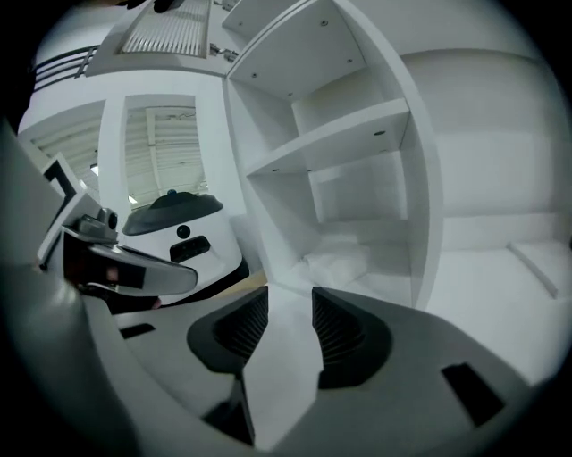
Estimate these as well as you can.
What depth would a depth sensor at the camera report for the pack seen at (340,260)? Answer: The camera is 25.1 centimeters from the pack seen at (340,260).
Quick one: depth of the spot at (181,292)? Answer: That's 11.2 centimeters.
Which has the larger depth value, the spot at (280,248) or the spot at (281,309)? Answer: The spot at (280,248) is further.
Which one's nearer, the spot at (177,288) or the spot at (242,214)? Answer: The spot at (177,288) is in front.
